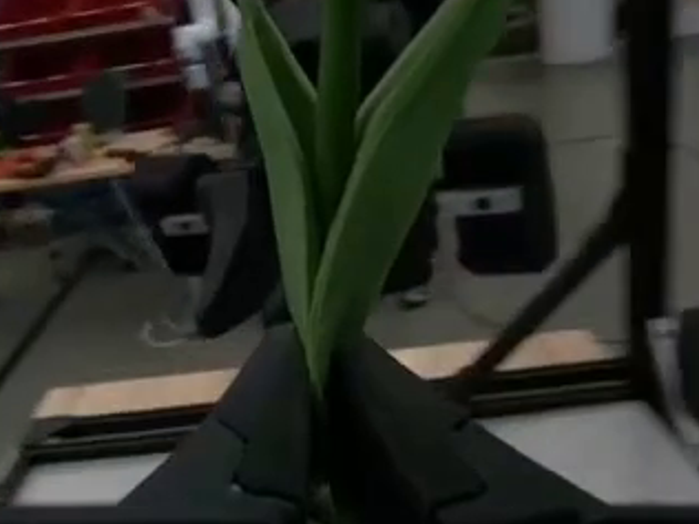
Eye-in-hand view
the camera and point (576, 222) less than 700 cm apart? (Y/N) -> Y
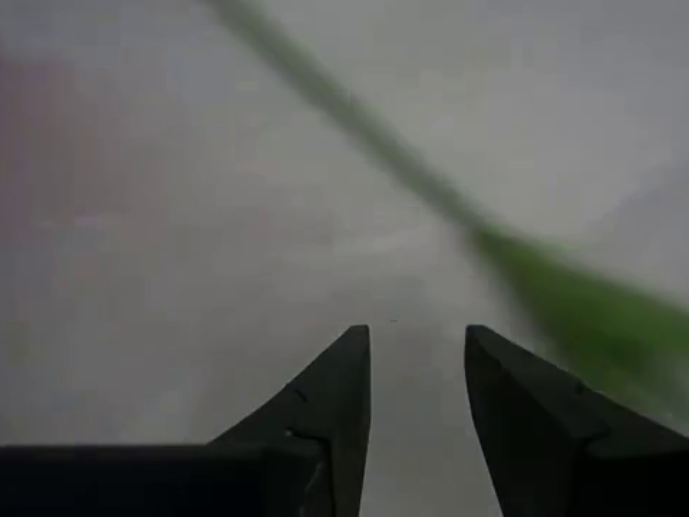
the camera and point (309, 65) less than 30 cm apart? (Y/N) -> Y
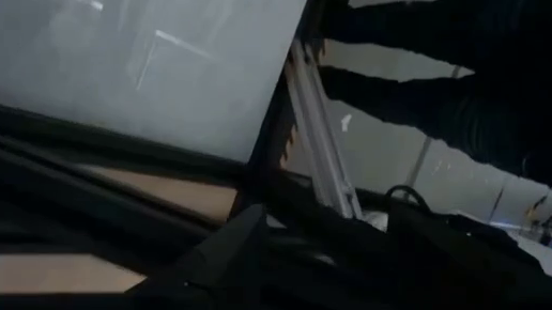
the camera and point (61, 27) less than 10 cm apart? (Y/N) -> N
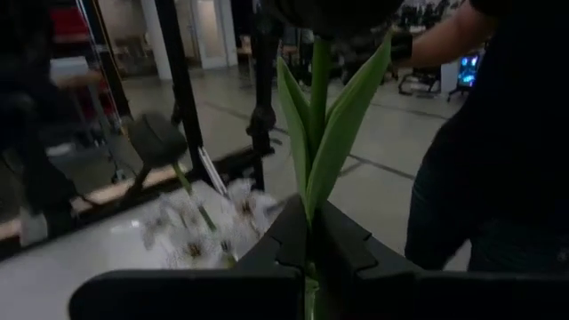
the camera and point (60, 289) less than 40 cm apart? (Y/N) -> N
